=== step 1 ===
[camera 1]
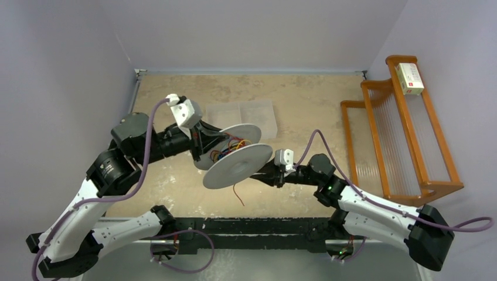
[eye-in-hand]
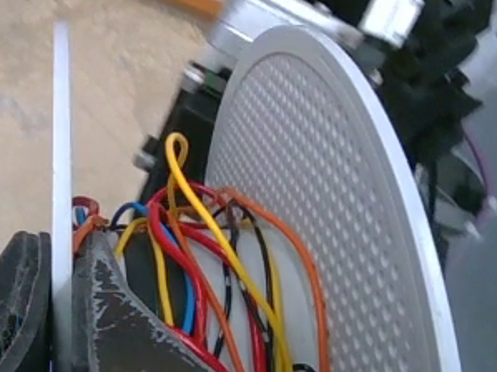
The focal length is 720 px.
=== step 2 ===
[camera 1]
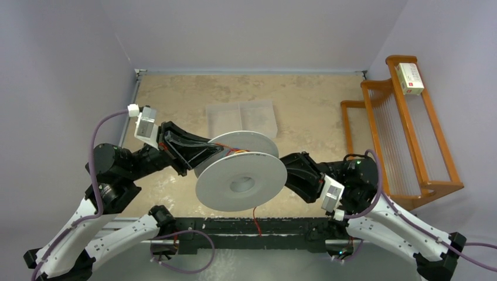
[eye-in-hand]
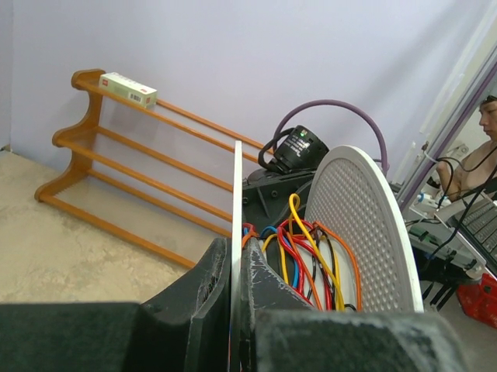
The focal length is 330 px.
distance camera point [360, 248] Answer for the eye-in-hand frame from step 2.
In camera coordinates, point [360, 248] has a depth of 0.163 meters.
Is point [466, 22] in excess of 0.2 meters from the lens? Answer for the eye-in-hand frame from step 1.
yes
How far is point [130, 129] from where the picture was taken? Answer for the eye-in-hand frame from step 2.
By my estimate, point [130, 129] is 0.895 meters from the camera.
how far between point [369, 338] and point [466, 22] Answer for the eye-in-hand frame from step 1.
As the crow flies, point [369, 338] to point [466, 22] is 0.285 meters.
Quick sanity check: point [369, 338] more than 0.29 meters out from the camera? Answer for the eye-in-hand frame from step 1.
no
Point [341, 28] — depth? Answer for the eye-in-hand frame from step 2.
The range from the camera to point [341, 28] is 0.735 meters.
